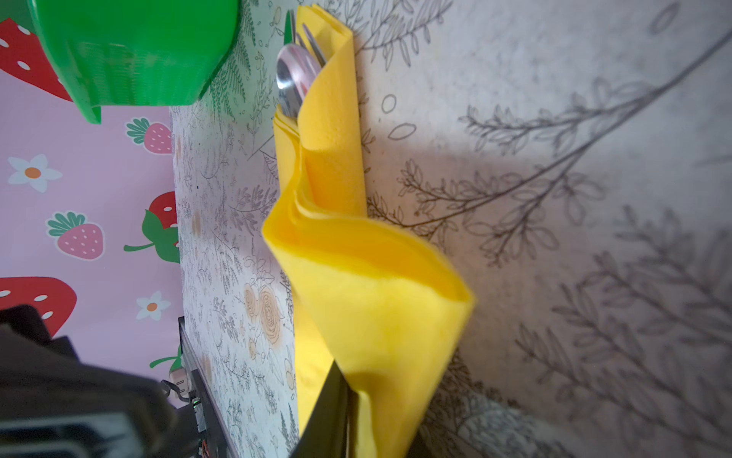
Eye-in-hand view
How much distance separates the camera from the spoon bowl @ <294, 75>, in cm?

9.3 cm

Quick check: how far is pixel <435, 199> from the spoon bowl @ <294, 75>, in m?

0.066 m

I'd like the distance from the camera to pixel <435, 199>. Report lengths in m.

0.076 m

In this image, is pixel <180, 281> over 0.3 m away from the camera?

yes

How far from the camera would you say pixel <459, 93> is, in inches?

2.7 in

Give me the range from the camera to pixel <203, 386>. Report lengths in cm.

41.2 cm

